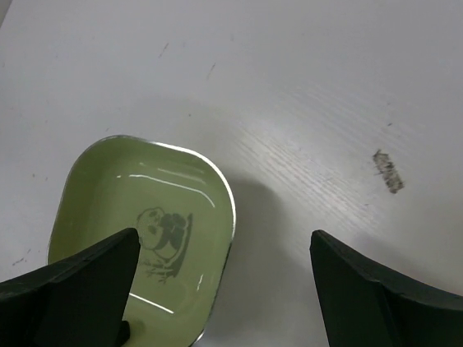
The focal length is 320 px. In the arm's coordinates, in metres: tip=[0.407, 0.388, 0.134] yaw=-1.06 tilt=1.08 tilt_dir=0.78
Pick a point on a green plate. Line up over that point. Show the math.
Green plate: pixel (159, 189)
Where the gripper would land: (293, 238)
Gap right in the image ≈ -0.098 m
Gap up in the image ≈ 0.039 m
Image right, in the arm's axes = (cos(yaw), sin(yaw)) = (cos(-1.06), sin(-1.06)) = (0.489, -0.872)
Image up, in the arm's axes = (-sin(yaw), cos(yaw)) = (0.872, 0.489)
Move = gap right × image right + gap up × image up = -0.098 × (0.489, -0.872) + 0.039 × (0.872, 0.489) = (-0.014, 0.105) m
New position = tip + move = (0.407, 0.388) + (-0.014, 0.105) = (0.393, 0.493) m
Length of the move = √((-0.014)² + 0.105²) = 0.106 m
Lined up already (within 0.02 m)? 0.106 ≥ 0.02, so no
